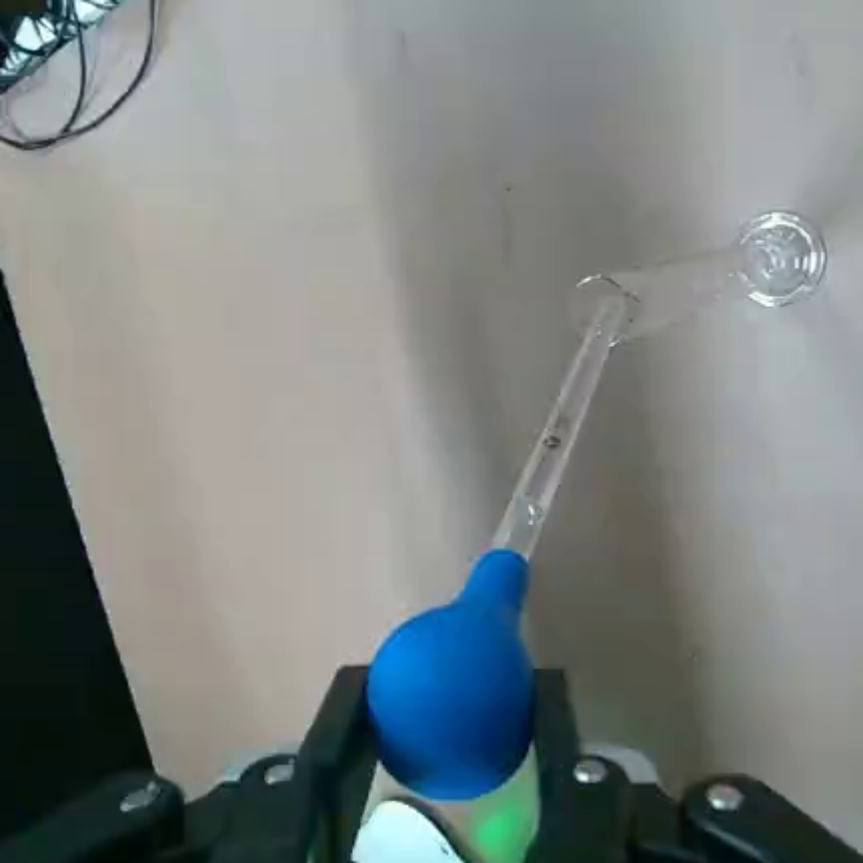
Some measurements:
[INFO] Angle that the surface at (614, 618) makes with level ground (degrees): 0
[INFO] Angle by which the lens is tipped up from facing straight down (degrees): 45
